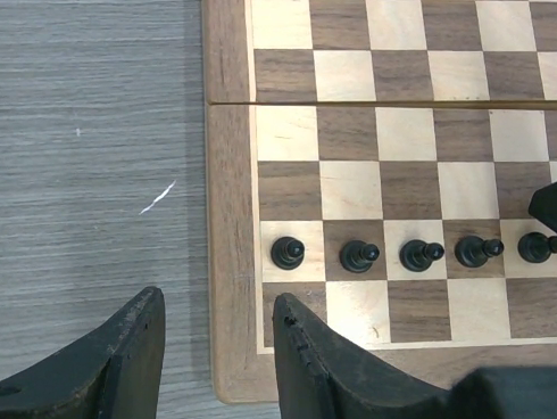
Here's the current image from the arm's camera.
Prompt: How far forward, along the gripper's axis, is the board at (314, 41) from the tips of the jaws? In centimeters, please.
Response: 15.9 centimeters

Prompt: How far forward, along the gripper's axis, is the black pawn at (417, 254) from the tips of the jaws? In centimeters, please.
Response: 6.3 centimeters

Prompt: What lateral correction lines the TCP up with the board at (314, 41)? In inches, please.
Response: 1.9 inches right

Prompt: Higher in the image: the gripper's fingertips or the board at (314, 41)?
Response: The board at (314, 41)

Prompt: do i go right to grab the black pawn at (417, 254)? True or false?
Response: True

